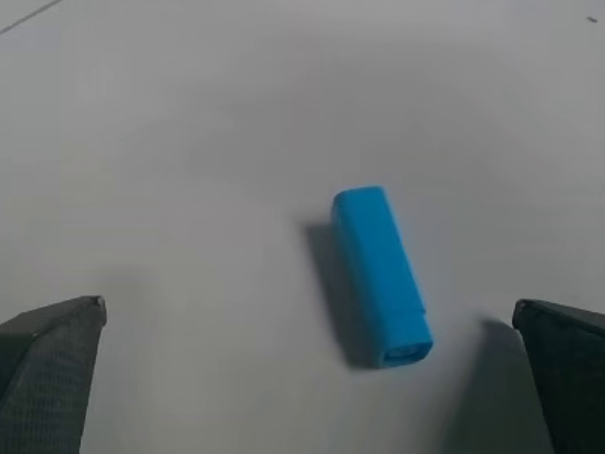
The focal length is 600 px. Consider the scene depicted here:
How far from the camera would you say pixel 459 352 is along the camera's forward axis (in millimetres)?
108

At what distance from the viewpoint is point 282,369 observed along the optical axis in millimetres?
104

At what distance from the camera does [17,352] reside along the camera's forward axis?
6.6 cm

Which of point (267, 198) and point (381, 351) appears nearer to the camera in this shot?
point (381, 351)

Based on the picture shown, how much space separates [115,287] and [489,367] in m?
0.070

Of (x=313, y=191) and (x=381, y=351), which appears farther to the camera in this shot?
(x=313, y=191)

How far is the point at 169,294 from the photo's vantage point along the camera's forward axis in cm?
11.3

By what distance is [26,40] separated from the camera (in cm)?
16.6

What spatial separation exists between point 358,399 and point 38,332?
5.4 cm

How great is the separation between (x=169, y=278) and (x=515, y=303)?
63 mm

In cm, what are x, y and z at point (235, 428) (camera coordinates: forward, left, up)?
(9.7, 1.1, -3.3)

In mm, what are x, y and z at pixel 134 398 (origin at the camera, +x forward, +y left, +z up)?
(99, 29, -29)

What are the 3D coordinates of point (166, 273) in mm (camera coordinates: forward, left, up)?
(116, 26, -9)

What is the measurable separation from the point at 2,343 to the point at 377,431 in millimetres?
60

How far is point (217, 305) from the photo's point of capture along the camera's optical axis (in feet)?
0.367

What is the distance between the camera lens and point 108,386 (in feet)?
0.328

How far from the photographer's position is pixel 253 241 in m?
0.121

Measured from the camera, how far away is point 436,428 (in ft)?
0.325

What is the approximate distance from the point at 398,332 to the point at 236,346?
0.029m
